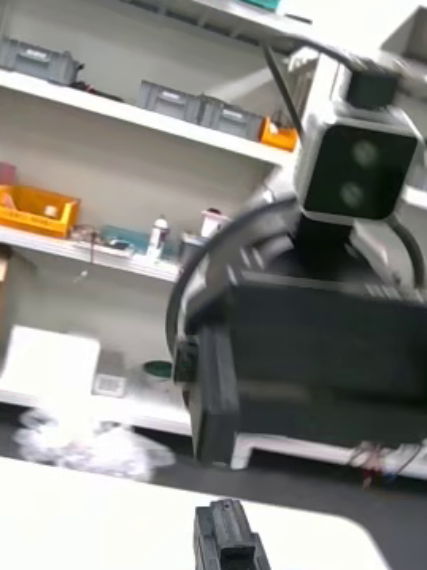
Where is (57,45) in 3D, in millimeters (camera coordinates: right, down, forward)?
(-674, -1045, 2801)

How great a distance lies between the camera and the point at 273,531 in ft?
3.150

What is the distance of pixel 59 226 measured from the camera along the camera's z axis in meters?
2.551

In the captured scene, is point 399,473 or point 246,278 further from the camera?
point 399,473

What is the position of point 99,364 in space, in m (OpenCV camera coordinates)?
(-0.511, 0.360, 2.836)

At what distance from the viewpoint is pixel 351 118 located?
229mm

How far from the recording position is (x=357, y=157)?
0.234 metres

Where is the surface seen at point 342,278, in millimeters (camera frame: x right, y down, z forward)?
(52, -2, 249)

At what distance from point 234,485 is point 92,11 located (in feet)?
6.989

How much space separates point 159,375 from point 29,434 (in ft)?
2.507

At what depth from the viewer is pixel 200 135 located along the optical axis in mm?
2514

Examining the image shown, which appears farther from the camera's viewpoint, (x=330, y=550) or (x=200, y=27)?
(x=200, y=27)

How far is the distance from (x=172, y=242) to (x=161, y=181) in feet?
0.920

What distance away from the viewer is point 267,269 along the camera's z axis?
0.251 m

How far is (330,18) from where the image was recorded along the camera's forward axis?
2.806m

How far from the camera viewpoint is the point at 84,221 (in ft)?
9.493

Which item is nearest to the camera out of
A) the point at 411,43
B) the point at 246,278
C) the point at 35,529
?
the point at 246,278

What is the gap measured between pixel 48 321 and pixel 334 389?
2770 mm

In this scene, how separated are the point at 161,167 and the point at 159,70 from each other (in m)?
0.425

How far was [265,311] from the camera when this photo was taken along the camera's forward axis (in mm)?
237

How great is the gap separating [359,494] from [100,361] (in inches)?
52.72

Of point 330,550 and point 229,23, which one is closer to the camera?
point 330,550

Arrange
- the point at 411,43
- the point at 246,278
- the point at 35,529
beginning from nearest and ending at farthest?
1. the point at 246,278
2. the point at 35,529
3. the point at 411,43
